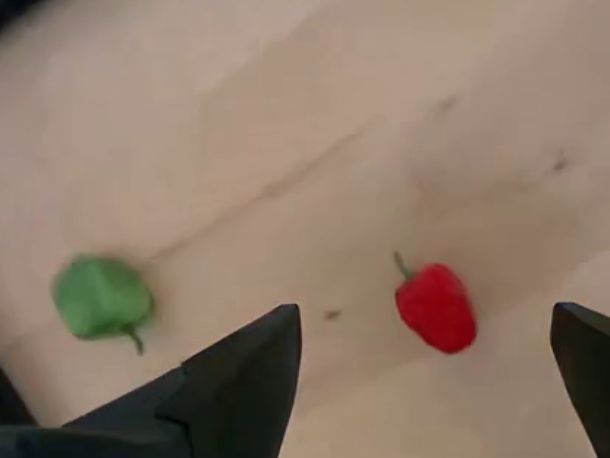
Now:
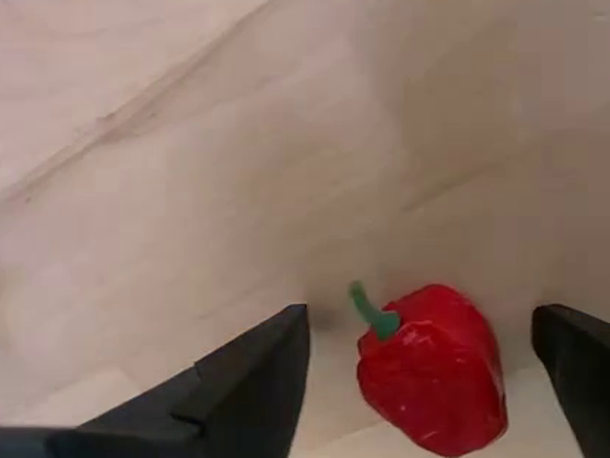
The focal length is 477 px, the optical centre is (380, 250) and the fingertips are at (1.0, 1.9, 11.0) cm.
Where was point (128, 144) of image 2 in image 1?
[276, 198]
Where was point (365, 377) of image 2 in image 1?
[400, 299]
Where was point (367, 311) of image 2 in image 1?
[403, 270]
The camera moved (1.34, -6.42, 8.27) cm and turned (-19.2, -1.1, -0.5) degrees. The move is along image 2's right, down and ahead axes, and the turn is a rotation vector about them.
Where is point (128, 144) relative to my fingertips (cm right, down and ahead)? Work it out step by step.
Match in image 1: (276, 198)
Lens distortion: small
Corrected for the turn = (276, 198) rotated by (19.2, 1.1, 0.5) degrees = (277, 23)
Shift in x = 277 − 128 = 149 px
Pixels from centre = 277 − 380 = -103 px
Depth = (focal length × move right − pixels from centre × move ahead) / shift = (477 × 1.34 − (-103) × 8.27) / 149 = (639.18 − (-851.81)) / 149 = 1490.99 / 149 = 10.0 cm
Right of the camera = (x − centre x) × depth / focal length = (128 − 380) × 10.0 / 477 = -5.3 cm
Down from the camera = (y − centre y) × depth / focal length = (144 − 250) × 10.0 / 477 = -2.2 cm
Offset = (right, down, depth) − fingertips = (-5.3, -2.2, 10.0) − (1.0, 1.9, 11.0) = (-6.3, -4.1, -1.0) cm
Between the fingers? no
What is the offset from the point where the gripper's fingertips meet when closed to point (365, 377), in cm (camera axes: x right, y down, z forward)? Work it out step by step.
Match in image 1: (400, 299)
Lens distortion: small
Corrected for the turn = (400, 299) rotated by (19.2, 1.1, 0.5) degrees = (410, 137)
Shift in y = 137 − 377 = -240 px
Pixels from centre = 137 − 250 = -113 px
Depth = (focal length × move down − pixels from centre × move ahead) / shift = (477 × (-6.42) − (-113) × 8.27) / (-240) = (-3062.34 − (-934.51)) / (-240) = -2127.83 / (-240) = 8.9 cm
Right of the camera = (x − centre x) × depth / focal length = (365 − 380) × 8.9 / 477 = -0.3 cm
Down from the camera = (y − centre y) × depth / focal length = (377 − 250) × 8.9 / 477 = 2.4 cm
Offset = (right, down, depth) − fingertips = (-0.3, 2.4, 8.9) − (1.0, 1.9, 11.0) = (-1.3, 0.5, -2.1) cm
Between the fingers? yes
